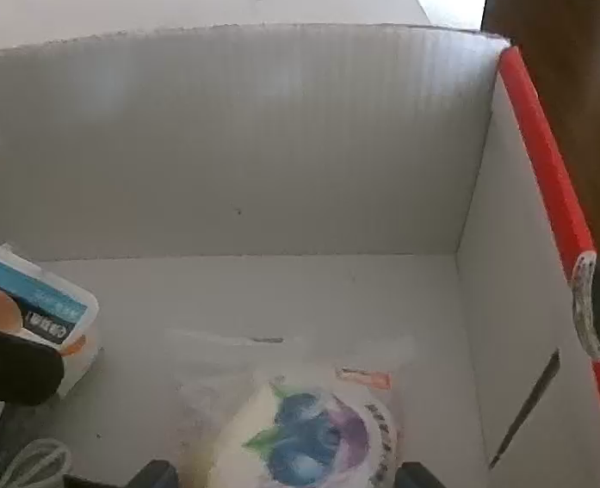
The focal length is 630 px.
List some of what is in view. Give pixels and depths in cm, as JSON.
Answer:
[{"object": "blueberry cake packet", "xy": [303, 469], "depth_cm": 12.9}, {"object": "white box", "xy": [147, 150], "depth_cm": 23.5}]

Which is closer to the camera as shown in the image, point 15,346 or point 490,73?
point 15,346

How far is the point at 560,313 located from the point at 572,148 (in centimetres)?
154.9

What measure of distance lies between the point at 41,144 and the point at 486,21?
1.99 metres

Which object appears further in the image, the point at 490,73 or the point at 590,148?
the point at 590,148

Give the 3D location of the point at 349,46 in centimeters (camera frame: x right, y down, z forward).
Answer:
(1.6, -6.5, 20.5)

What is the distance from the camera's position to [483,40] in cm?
19.9

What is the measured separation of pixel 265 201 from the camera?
255mm

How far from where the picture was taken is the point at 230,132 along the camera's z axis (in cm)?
23.0

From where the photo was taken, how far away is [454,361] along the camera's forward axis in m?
0.24

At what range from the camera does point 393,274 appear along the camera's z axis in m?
0.27

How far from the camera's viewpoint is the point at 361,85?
215 mm

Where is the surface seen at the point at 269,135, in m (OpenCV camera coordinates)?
(-0.011, -0.039, 0.231)

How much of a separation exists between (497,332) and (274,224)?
102 millimetres

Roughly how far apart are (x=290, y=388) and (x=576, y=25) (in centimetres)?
220.8

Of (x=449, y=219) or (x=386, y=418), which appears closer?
(x=386, y=418)

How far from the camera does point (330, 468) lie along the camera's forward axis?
0.425ft

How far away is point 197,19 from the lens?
0.42 meters
